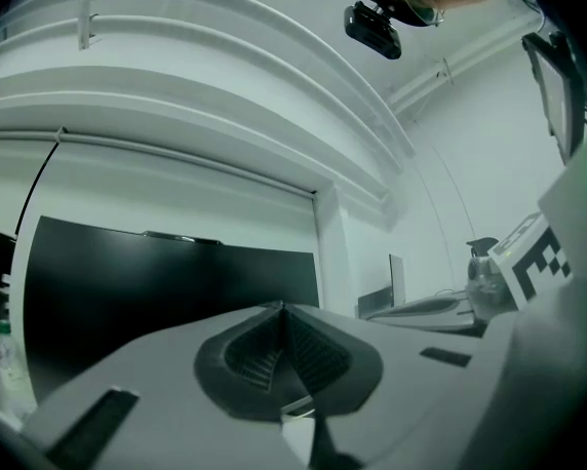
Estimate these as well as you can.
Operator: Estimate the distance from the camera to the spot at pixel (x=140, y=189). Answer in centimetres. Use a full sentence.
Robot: The spot at pixel (x=140, y=189) is at a depth of 49.3 cm.
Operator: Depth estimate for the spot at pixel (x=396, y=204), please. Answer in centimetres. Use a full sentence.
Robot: In camera coordinates, the spot at pixel (x=396, y=204) has a depth of 156.6 cm.
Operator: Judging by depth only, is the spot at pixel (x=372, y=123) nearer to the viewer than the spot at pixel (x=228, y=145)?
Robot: no
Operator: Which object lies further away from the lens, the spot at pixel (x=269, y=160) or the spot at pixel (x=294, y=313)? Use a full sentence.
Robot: Of the spot at pixel (x=269, y=160) and the spot at pixel (x=294, y=313), the one with the larger depth is the spot at pixel (x=269, y=160).
